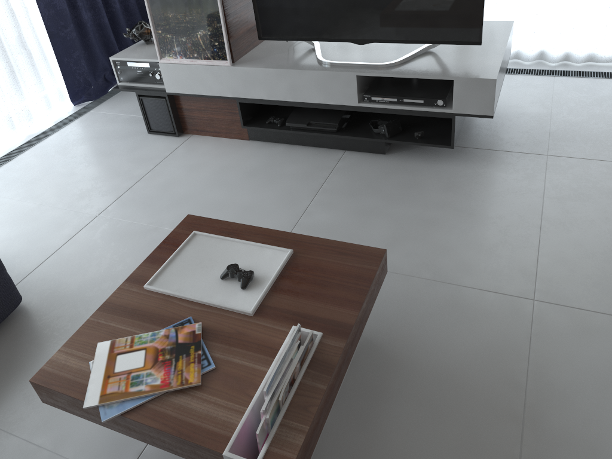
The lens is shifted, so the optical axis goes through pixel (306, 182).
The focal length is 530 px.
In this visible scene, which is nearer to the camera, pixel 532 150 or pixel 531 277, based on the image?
pixel 531 277

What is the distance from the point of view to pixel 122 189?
2953 mm

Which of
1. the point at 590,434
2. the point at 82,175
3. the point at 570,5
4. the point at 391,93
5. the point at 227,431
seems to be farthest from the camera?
the point at 570,5

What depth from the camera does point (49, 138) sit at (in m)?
3.64

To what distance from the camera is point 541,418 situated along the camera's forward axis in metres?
1.57

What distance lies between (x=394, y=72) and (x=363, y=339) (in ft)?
4.44

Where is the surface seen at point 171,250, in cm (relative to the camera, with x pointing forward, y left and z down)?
(189, 48, 24)

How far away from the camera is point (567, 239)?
2204 millimetres

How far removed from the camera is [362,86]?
110 inches

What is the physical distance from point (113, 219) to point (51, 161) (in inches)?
37.3

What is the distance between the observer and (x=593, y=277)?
2.01 m

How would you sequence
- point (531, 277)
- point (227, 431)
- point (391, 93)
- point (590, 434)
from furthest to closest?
point (391, 93), point (531, 277), point (590, 434), point (227, 431)

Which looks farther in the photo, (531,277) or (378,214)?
(378,214)

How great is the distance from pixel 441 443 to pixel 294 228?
1174mm

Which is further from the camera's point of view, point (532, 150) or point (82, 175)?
point (82, 175)

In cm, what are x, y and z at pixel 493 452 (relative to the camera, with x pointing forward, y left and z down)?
(150, -53, 77)

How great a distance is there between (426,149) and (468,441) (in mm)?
1711

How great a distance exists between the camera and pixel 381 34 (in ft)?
8.97

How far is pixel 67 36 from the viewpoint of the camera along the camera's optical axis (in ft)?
12.9

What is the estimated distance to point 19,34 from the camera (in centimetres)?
357

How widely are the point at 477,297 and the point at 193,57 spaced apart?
2.03 meters

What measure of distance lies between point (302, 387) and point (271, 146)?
1.99m

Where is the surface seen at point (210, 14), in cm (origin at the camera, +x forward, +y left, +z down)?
(286, 52, -91)
